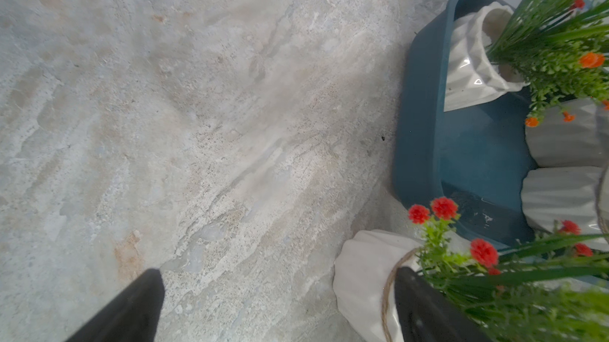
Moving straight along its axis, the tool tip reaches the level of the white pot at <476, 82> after 183 mm.
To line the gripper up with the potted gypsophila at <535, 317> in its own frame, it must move 30 mm down.
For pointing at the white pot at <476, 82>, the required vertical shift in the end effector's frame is up.
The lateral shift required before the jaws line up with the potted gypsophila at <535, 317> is 116 mm to the right.
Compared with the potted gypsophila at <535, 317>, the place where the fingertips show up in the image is higher.
